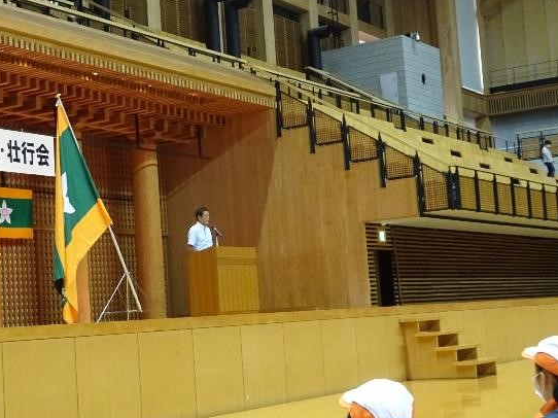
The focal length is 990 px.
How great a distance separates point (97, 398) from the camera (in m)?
8.30

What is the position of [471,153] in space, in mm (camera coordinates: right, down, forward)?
(3921, -1121, 20320)

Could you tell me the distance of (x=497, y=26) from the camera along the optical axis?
28425 mm

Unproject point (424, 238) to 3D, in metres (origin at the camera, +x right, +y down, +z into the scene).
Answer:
(2.56, 0.52, 17.40)

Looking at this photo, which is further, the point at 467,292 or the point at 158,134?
the point at 467,292

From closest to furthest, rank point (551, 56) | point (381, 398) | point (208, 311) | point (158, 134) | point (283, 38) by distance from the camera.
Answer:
1. point (381, 398)
2. point (208, 311)
3. point (158, 134)
4. point (283, 38)
5. point (551, 56)

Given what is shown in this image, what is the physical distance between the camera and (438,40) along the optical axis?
86.0 ft

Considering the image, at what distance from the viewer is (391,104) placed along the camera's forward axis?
21.8m

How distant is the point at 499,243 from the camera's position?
20.0 m

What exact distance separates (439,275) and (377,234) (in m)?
2.86

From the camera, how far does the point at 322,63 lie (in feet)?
79.4

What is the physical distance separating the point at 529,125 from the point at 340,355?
17734 mm

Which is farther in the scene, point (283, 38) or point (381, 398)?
point (283, 38)

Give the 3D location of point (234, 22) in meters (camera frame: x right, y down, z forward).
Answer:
(-0.92, -3.82, 20.47)

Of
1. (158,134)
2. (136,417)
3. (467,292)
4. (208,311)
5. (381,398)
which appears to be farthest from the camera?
(467,292)

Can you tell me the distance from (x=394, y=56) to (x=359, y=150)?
8932mm

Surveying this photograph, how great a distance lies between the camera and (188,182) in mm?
15941

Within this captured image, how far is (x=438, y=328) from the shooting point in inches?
518

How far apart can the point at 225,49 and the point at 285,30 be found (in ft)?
9.67

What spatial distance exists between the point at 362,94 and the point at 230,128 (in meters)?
6.41

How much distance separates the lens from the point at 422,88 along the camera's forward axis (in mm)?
23828

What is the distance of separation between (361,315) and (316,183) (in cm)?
333

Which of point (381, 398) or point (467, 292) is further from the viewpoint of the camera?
point (467, 292)
